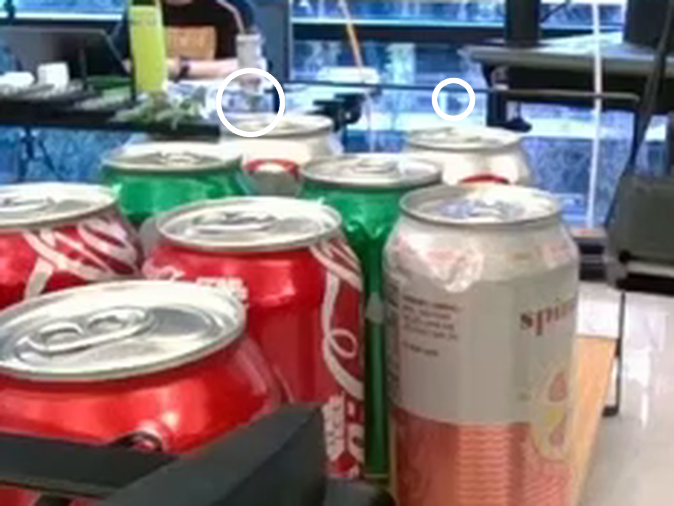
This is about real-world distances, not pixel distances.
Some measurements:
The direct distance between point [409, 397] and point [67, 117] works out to 2.46 m.
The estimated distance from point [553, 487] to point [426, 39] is 2.88 m.
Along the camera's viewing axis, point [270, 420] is 0.10 m out.
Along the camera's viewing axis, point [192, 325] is 0.22 m out.
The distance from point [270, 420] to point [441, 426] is 0.22 m.
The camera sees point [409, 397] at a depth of 0.32 m.
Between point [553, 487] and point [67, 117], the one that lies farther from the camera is point [67, 117].
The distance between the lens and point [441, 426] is 0.31 m.
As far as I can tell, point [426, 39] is 3.09 m from the camera.
